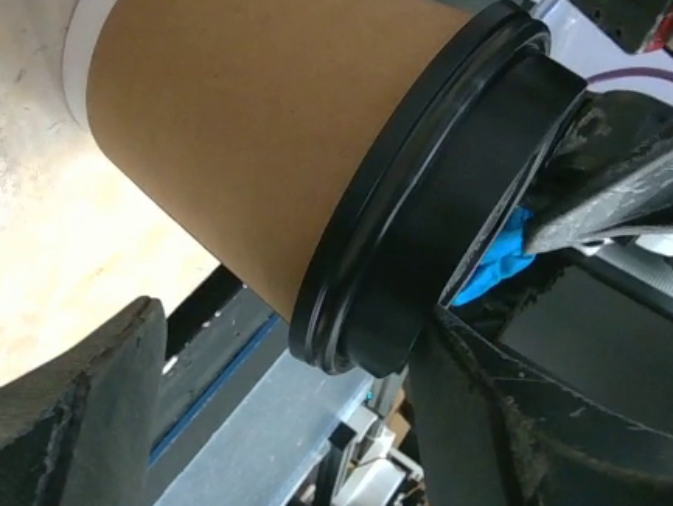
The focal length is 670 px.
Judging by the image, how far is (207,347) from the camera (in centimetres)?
33.8

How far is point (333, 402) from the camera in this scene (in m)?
0.704

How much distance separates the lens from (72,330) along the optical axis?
22.4cm

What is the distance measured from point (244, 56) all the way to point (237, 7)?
0.013 metres

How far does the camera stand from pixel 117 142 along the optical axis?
151 millimetres

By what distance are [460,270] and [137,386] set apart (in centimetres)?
6.1

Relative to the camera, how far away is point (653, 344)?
467.0 centimetres

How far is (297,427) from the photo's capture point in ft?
2.009

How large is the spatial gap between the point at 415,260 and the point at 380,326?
0.048 ft

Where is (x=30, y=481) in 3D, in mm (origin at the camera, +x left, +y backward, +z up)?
(32, -69, -24)

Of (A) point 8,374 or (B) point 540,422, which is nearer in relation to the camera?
(B) point 540,422

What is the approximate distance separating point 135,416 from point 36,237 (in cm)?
8.7

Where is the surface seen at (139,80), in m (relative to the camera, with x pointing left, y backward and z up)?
(0.042, -0.140, 0.037)

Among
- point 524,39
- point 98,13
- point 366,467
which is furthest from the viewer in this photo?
point 366,467

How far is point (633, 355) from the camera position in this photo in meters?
4.648

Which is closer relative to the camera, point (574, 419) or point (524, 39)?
point (574, 419)

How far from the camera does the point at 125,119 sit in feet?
0.475

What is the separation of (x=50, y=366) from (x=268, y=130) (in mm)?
57

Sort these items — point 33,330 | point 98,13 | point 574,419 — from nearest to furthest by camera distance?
point 574,419 < point 98,13 < point 33,330

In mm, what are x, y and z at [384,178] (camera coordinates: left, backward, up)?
(-8, -113, 13)

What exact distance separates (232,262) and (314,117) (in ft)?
0.119

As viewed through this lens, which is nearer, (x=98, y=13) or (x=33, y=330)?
(x=98, y=13)

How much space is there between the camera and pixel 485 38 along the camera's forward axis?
0.381ft
